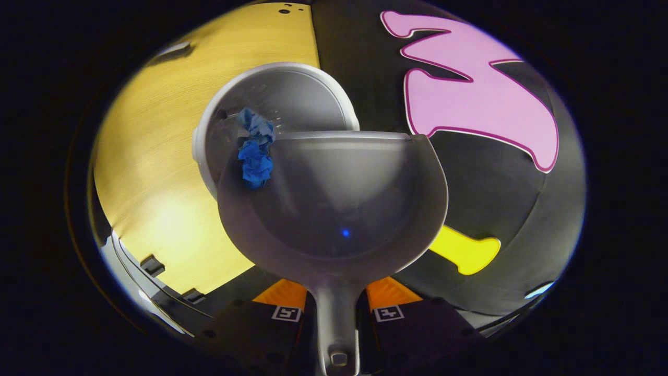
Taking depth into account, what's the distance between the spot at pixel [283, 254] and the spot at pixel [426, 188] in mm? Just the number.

155

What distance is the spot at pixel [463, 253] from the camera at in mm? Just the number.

249

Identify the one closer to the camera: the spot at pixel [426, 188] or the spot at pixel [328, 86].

spot at pixel [426, 188]

